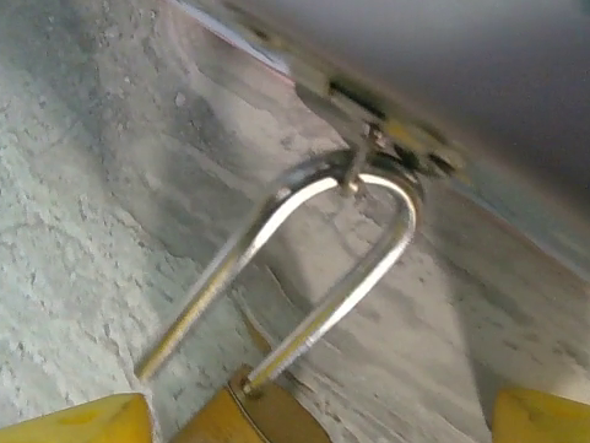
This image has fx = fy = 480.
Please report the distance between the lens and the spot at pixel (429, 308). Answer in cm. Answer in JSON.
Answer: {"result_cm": 10}
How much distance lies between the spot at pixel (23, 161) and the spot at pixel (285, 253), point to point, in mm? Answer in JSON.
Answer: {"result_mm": 73}
